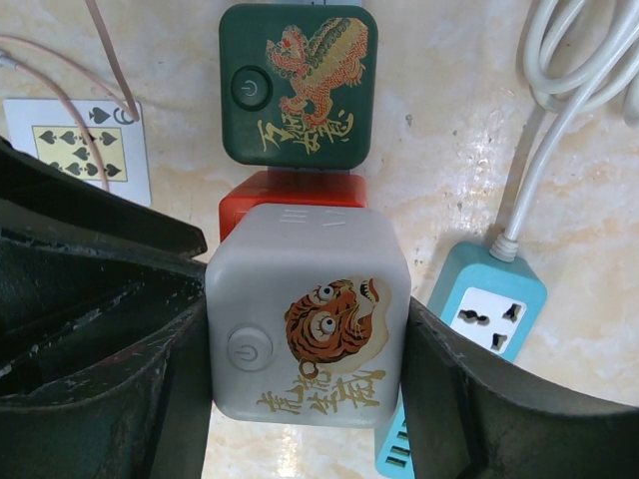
For this image, determine the depth of the green cube at x=298, y=85. Roughly is fine. -> ~154 mm
Tell me the distance from the viewpoint to the card at x=80, y=145. Roughly is fine. -> ~263 mm
At what distance from the camera does the surface at x=15, y=231 appear? Roughly is fine. -> ~109 mm
How far away from the viewer does the surface at x=21, y=227 sit? Roughly is fine. -> ~111 mm
For the surface at x=319, y=63 and the surface at x=368, y=451, which is farther from the camera? -> the surface at x=368, y=451
depth from camera for the surface at x=11, y=329
Roughly is fine. -> ~124 mm
If I'm looking through this camera, how far away is the surface at x=423, y=125? Roughly is fine. -> ~235 mm
How far away from the viewer does the surface at x=627, y=359 sit? Roughly is fine. -> ~264 mm
